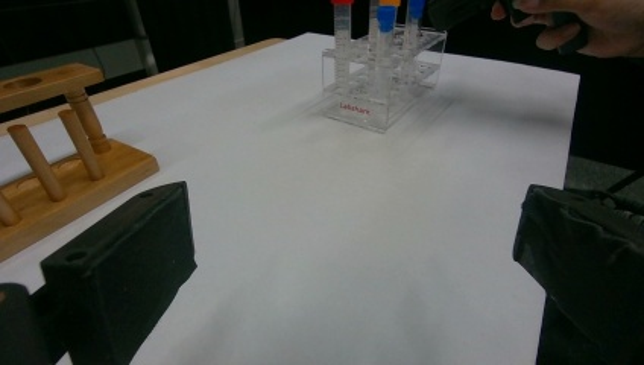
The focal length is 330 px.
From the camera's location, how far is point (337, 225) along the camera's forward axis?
0.235m

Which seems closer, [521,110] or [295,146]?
[295,146]

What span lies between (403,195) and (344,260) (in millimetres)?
83

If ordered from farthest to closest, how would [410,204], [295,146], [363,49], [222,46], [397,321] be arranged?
[222,46]
[363,49]
[295,146]
[410,204]
[397,321]

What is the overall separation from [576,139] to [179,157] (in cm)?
137.4

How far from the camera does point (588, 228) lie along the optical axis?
0.061m

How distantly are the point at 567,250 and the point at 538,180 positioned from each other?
0.823 feet

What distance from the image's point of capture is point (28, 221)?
0.720 feet

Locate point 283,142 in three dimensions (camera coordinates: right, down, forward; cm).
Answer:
(-3.8, -4.1, 33.4)

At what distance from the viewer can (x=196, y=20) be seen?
225.3cm

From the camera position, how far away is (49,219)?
226 millimetres

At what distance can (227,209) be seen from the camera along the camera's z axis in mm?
250

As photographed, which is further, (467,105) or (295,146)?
(467,105)

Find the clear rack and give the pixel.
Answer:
[380,84]

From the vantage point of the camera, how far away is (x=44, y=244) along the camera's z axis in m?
0.222

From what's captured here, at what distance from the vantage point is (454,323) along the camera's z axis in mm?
174

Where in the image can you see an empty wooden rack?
[53,169]

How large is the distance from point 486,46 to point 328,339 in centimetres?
100.9

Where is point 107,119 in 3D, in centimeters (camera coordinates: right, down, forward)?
(-24.7, -7.3, 37.8)
